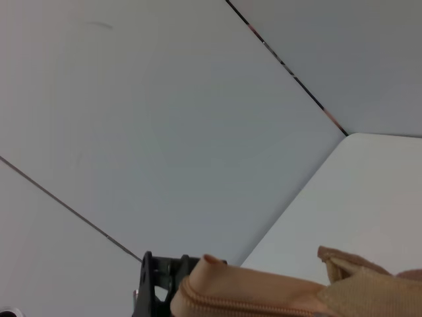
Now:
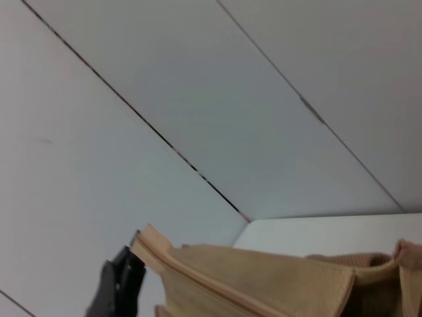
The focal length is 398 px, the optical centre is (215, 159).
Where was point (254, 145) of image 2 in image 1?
[393, 40]
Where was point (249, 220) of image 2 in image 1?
[345, 132]
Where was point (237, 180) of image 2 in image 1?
[346, 85]
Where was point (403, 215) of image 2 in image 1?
out of view
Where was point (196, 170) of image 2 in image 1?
[288, 68]
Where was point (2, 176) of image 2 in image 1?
[56, 72]
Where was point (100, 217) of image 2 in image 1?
[172, 125]
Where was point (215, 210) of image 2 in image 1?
[307, 119]
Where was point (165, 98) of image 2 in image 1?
out of view
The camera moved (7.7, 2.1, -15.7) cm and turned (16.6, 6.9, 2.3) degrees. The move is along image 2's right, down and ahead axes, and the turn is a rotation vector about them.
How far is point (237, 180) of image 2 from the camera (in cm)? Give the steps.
Same point in image 1: (346, 85)
Lens distortion: small
Corrected for the turn = (346, 85) rotated by (-16.6, -6.9, -2.3) degrees = (292, 198)
Shift in x = 292 - 237 = 55 px
Pixels from centre = 292 - 215 = 77 px
Depth = (focal length · move right - pixels from centre · move ahead) / shift = (398 · 7.7 - 77 · (-15.7)) / 55 = (3064.6 - (-1208.9)) / 55 = 4273.5 / 55 = 77.7 cm
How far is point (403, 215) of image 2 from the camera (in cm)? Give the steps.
Same point in image 1: out of view, so can't triangulate
Depth by eye ≈ 53.2 cm
